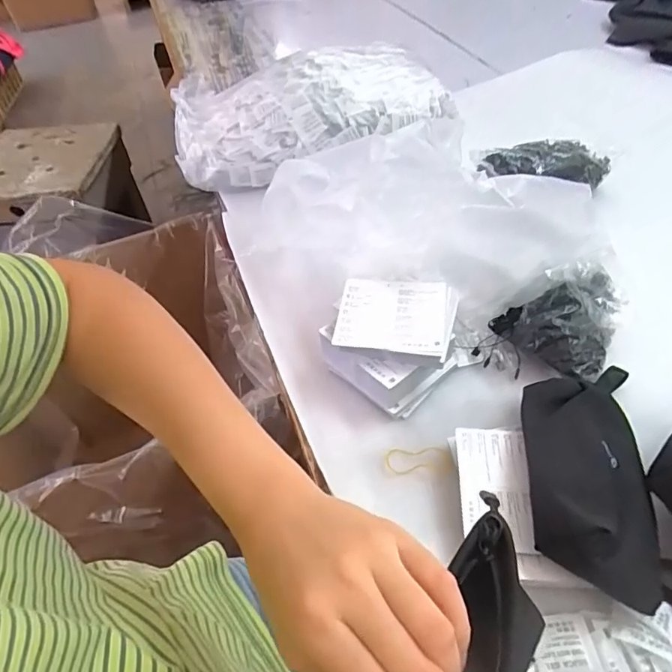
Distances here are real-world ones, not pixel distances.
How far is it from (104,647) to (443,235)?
1.339 feet

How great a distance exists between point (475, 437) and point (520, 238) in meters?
0.199

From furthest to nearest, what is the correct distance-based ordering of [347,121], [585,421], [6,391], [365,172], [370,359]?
1. [347,121]
2. [365,172]
3. [370,359]
4. [585,421]
5. [6,391]

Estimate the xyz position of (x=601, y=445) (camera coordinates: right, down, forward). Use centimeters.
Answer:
(20.7, 8.5, 38.5)

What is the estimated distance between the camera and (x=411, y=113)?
0.716 m

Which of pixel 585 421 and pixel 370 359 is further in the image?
pixel 370 359

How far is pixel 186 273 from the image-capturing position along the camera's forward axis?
1.012 m

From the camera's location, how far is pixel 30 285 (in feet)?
0.933

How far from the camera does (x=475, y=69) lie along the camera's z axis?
105.9cm

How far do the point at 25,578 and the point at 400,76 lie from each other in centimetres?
75.7

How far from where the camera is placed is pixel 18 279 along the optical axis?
27.9 cm

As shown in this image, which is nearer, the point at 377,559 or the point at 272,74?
the point at 377,559

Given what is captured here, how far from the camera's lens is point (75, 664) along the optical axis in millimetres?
244

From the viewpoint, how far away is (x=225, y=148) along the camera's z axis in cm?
75.0

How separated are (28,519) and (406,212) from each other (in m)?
0.400

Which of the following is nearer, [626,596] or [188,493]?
[626,596]

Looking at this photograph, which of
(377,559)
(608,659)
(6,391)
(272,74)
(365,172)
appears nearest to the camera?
(377,559)

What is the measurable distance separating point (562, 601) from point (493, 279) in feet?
1.004

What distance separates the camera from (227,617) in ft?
1.255

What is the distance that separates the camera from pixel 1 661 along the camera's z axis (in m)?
0.205

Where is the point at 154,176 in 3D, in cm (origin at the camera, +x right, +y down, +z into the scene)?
(-85.5, -74.9, 233.2)

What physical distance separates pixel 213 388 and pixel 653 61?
1051 mm

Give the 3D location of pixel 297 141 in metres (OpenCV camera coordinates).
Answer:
(-0.056, -0.283, 0.721)
